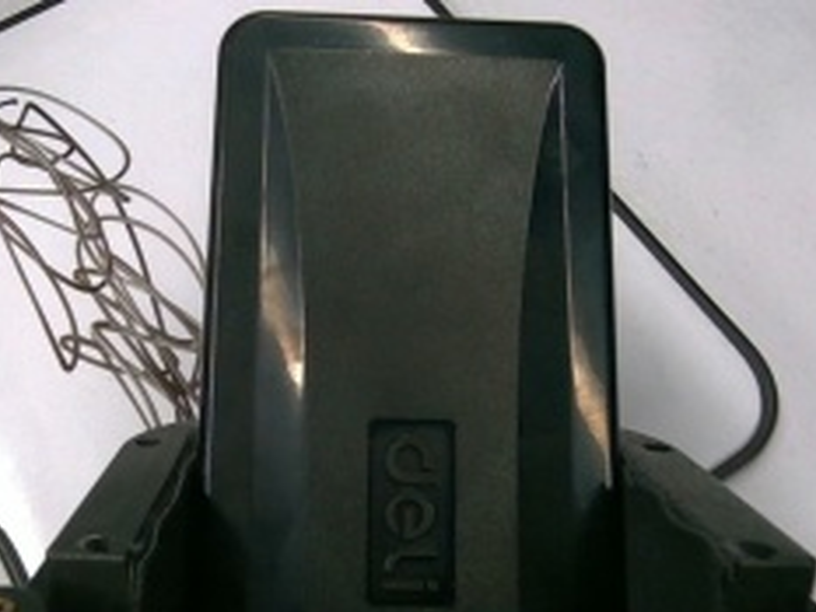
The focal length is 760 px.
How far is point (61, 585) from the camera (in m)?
0.062
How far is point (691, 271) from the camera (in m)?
0.176
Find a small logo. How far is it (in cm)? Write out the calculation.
Location: (411, 445)
Opposite edges: (411, 421), (411, 603)
Apparent size = 603 - 421 = 182 px
Real size ≈ 1.8 cm
Distance from the camera = focal length * real size / apparent size = 760 * 1.8 / 182 = 7.5 cm
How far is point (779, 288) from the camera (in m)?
0.174
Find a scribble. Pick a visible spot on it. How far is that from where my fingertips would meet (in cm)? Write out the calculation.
Where the fingertips would meet: pixel (374, 463), depth ≈ 11.2 cm
Scribble: pixel (99, 257), depth ≈ 18.5 cm
Forward = object depth - fingertip depth = 18.5 - 11.2 = 7.3 cm
Right of the fingertips ≈ -6.1 cm
Down from the fingertips ≈ -4.6 cm
Straight-line distance = sqrt(forward^2 + right^2 + down^2) = sqrt(7.3^2 + (-6.1)^2 + (-4.6)^2) = 10.6 cm
